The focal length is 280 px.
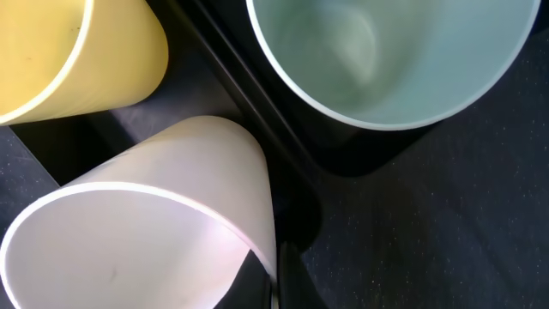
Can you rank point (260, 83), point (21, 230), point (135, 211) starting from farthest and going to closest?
point (260, 83), point (135, 211), point (21, 230)

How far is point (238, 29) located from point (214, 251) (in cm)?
11.5

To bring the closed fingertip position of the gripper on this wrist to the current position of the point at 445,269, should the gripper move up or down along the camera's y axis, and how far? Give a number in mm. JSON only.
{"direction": "down", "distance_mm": 33}

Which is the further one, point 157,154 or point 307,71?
point 307,71

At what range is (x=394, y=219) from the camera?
16.2cm

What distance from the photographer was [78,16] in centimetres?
14.7

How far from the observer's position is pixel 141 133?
0.16m

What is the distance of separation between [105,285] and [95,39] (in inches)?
3.13

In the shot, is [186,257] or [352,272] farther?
[352,272]

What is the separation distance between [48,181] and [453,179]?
0.23 m

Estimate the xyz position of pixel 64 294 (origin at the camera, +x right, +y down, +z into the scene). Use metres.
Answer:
(-0.063, 0.041, 0.084)

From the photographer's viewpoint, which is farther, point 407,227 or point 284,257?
point 407,227

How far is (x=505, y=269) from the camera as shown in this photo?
6.56 inches

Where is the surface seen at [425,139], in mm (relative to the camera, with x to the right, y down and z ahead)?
(86, -10, 157)

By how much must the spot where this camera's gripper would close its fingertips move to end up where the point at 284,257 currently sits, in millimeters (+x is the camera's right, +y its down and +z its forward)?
(3, -5, -14)

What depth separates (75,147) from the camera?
151mm

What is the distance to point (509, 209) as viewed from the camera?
16.1cm

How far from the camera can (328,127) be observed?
15.8cm

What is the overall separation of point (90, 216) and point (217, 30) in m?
0.11

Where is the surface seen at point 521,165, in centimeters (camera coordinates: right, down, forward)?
(14.0, 0.4, 15.7)

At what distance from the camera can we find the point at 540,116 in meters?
0.15

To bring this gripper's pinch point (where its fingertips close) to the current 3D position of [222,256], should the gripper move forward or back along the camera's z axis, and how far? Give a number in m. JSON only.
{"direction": "forward", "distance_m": 0.029}

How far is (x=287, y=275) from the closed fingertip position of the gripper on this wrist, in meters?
0.03

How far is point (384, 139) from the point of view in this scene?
0.518 feet

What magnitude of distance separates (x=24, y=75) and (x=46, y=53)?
0.066 feet

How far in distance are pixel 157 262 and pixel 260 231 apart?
0.06 metres

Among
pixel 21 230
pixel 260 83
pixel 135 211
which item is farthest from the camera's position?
pixel 260 83
